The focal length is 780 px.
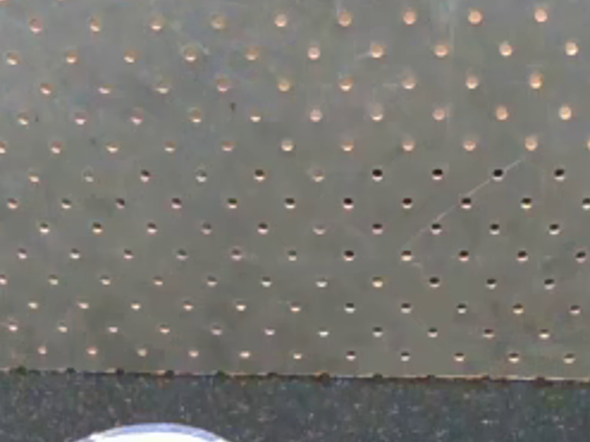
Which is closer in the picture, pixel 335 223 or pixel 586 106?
pixel 586 106

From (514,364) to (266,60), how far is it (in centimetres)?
18.2

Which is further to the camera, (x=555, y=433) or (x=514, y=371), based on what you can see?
(x=514, y=371)

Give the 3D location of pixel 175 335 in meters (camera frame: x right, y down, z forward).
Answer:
(-0.058, 0.057, 0.386)

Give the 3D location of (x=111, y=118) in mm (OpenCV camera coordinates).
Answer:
(-80, -44, 351)

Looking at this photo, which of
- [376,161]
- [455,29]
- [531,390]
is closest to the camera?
[455,29]

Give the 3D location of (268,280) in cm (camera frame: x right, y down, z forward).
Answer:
(-1.2, 2.9, 36.9)

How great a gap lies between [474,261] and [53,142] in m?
0.20

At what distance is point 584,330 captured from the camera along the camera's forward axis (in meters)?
0.36

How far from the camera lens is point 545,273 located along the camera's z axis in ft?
1.15

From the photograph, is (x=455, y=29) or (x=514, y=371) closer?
(x=455, y=29)

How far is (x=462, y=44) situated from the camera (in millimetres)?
319

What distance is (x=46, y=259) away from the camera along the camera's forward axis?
381mm

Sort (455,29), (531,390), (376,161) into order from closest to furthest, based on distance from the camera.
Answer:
(455,29) < (376,161) < (531,390)

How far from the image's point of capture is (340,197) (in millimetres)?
349

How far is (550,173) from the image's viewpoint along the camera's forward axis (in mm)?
332

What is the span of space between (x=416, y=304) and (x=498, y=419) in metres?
0.06

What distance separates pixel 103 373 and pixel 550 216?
232mm

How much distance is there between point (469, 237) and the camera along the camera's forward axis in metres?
0.35

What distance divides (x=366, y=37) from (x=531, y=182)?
3.68 inches

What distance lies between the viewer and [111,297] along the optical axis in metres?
0.38

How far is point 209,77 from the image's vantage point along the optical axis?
339 mm

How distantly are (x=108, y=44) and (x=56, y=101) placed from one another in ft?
0.12
